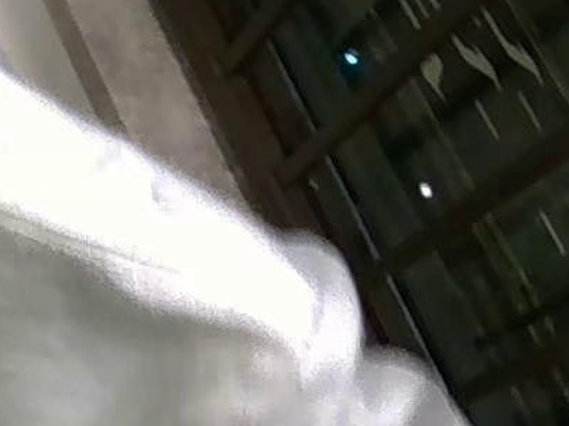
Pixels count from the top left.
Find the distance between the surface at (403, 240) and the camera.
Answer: roughly 81.5 cm
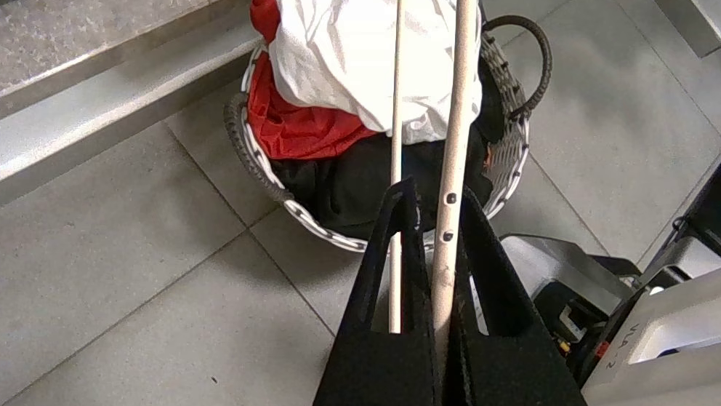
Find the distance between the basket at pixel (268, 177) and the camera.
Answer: roughly 51.8 cm
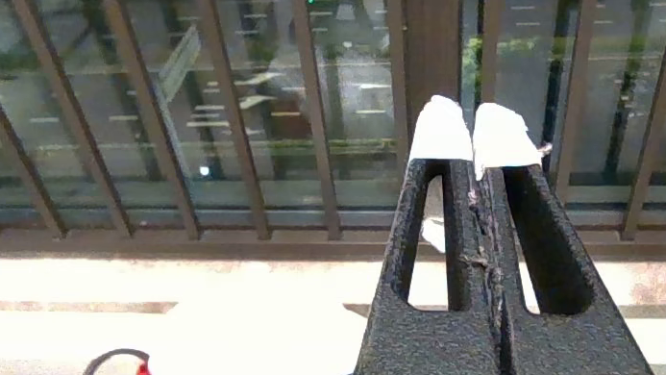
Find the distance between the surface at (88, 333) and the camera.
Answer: roughly 132.5 cm
